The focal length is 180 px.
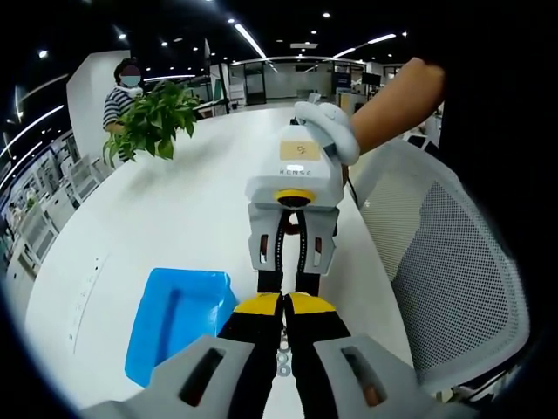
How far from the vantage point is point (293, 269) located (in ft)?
0.869

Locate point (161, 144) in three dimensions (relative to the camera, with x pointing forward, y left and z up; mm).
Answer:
(484, 399, 219)

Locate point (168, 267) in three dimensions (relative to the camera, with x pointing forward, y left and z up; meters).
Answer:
(0.269, 0.201, -0.100)

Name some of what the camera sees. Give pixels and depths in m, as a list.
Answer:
- container (179, 319): 0.195 m

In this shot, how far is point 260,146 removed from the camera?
2.283ft

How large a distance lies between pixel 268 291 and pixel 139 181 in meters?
0.731

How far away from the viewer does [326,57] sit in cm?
424.2

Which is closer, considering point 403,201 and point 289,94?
point 403,201

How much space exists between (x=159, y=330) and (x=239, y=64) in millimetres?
6584

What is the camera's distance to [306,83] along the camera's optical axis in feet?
16.115

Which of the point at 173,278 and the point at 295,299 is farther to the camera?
the point at 173,278

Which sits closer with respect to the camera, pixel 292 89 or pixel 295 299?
pixel 295 299

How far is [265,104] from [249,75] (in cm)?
117.9

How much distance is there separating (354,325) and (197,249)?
0.917 feet

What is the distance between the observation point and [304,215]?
170 mm

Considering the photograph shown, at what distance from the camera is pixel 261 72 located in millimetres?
4689

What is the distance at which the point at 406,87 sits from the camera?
163mm

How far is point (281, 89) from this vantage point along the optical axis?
508.3 centimetres
